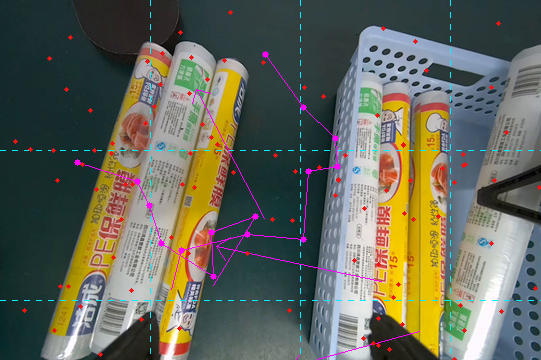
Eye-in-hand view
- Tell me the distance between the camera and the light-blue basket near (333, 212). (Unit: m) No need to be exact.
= 0.24
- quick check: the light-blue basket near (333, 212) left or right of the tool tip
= right
